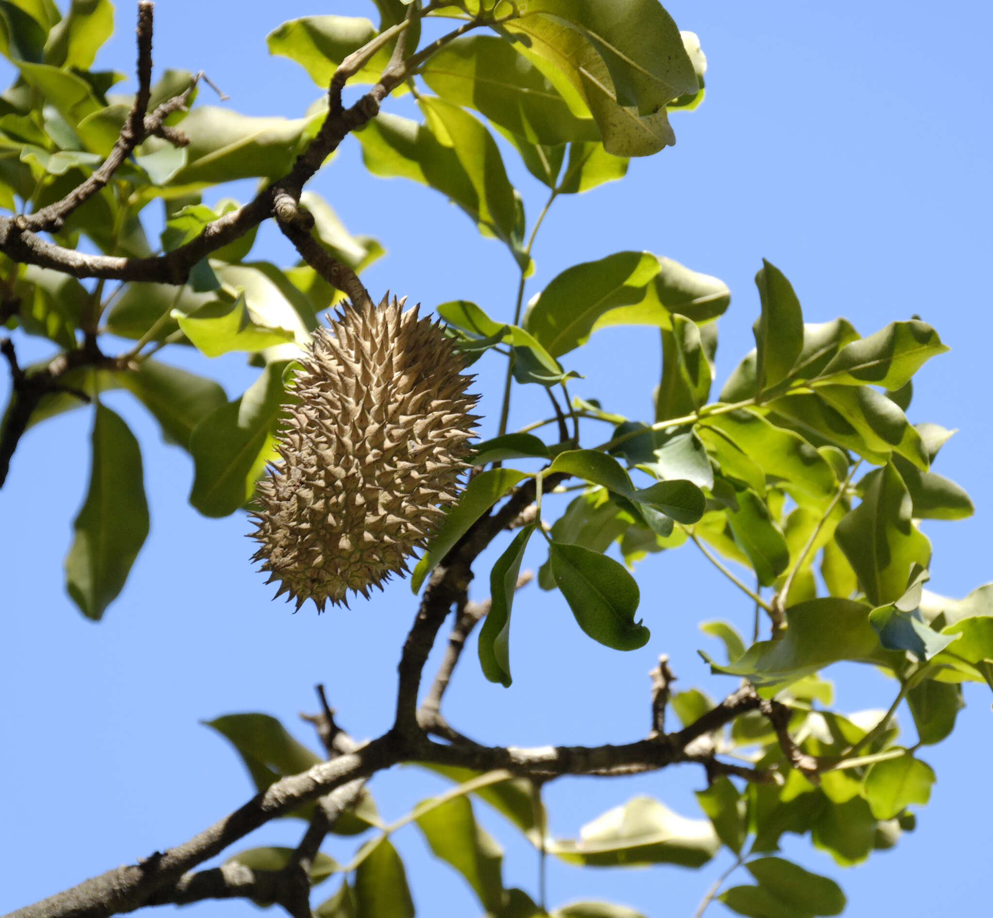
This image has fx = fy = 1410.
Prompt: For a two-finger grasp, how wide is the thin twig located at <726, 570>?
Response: About 0.3 centimeters.

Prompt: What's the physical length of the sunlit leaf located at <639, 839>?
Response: About 8.3 centimeters.

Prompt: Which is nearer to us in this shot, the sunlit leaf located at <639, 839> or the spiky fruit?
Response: The spiky fruit.

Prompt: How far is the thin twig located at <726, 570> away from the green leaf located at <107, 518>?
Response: About 29.0 centimeters.

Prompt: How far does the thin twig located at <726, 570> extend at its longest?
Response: About 5.7 centimeters.

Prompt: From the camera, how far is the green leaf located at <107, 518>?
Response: About 66.7 centimeters.

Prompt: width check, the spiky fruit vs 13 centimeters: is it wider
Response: No.

